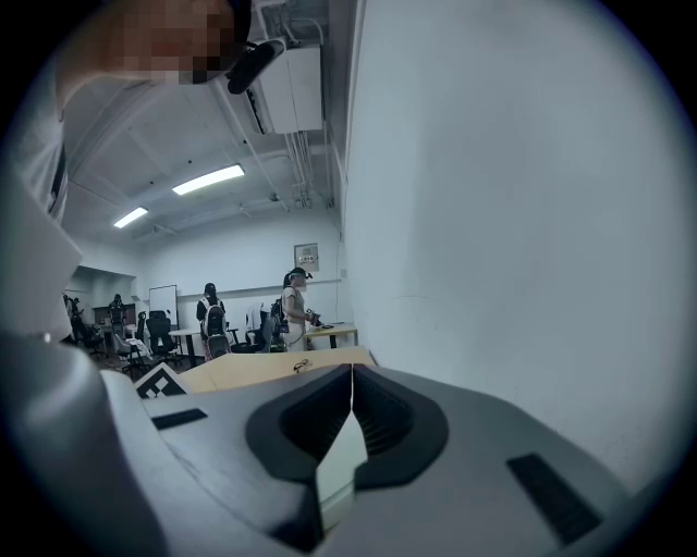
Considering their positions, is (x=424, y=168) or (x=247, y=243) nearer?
(x=424, y=168)

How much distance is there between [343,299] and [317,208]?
2015 millimetres

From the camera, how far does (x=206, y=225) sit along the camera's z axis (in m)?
3.082

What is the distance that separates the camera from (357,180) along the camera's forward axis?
0.942 m

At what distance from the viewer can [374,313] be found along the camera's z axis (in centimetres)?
82.8

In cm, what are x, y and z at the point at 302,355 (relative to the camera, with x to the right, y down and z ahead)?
(-30.3, 47.0, 96.8)

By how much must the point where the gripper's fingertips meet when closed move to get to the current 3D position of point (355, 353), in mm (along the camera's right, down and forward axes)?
(40, 382, 838)

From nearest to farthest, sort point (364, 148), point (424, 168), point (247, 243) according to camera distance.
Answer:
point (424, 168)
point (364, 148)
point (247, 243)

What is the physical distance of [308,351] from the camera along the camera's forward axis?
3.347ft

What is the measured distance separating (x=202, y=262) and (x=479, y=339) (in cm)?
457.7

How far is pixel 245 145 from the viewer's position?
1.851 meters

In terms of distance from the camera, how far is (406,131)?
267 mm

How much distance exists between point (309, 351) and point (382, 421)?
106.9 cm

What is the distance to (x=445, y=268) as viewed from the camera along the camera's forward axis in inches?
8.90

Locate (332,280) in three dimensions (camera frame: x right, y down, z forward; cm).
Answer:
(-34.4, -1.4, 322.7)

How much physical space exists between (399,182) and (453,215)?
8.80 inches

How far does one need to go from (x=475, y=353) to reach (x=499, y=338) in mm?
44

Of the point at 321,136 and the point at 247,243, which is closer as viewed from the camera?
the point at 321,136

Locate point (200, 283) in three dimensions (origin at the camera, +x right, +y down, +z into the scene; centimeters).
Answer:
(-337.8, 5.7, 298.1)

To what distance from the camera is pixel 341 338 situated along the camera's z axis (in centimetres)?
299.1

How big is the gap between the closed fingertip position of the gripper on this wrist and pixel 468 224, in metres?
0.202

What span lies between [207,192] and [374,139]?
3747mm

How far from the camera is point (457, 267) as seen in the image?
0.198 metres

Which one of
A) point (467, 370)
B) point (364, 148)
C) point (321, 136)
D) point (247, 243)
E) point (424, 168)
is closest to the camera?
point (467, 370)

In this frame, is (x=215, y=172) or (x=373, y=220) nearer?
(x=373, y=220)

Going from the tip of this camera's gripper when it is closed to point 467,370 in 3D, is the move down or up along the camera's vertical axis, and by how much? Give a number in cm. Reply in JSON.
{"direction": "down", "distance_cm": 6.6}

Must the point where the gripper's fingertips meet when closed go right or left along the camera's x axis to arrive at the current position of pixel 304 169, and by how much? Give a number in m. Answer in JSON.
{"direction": "left", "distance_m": 0.734}
